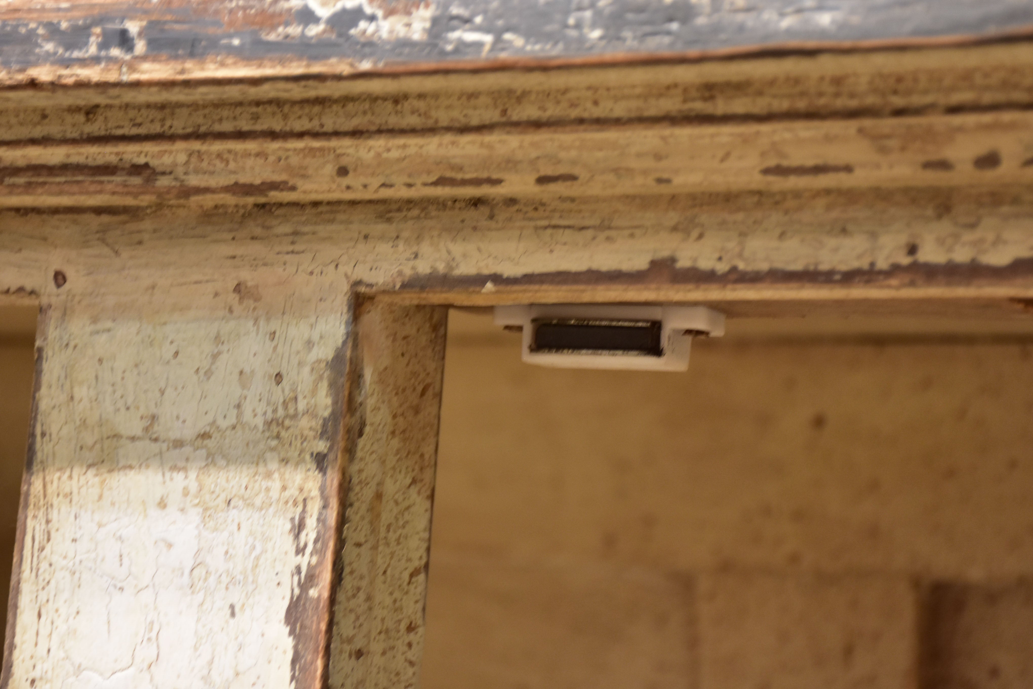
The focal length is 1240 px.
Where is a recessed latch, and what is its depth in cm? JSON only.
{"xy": [608, 333], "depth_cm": 25.4}
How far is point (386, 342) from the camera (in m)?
0.25
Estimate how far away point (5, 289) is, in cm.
26.0
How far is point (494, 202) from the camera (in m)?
0.24
